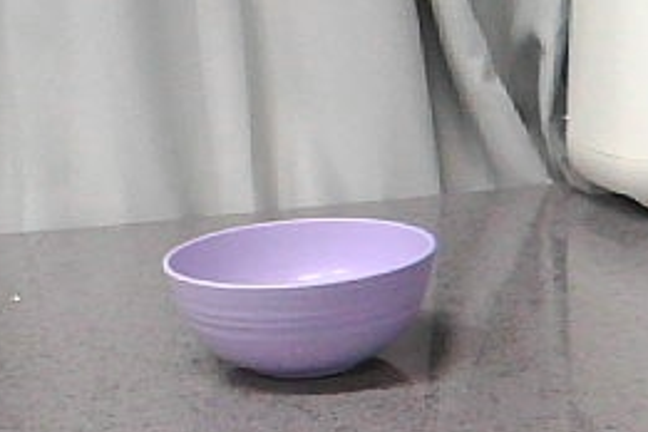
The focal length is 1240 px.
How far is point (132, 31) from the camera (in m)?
0.965
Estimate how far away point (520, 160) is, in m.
1.000
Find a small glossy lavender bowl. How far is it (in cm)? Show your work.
Pixel: (296, 299)
Edge pixels: (175, 297), (423, 297)
Size in the image = 423 - 175 = 248 px
True size ≈ 11.7 cm
Depth = focal length × true size / size in the image = 1240 × 11.7 / 248 = 58.5 cm
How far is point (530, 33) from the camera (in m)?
0.994
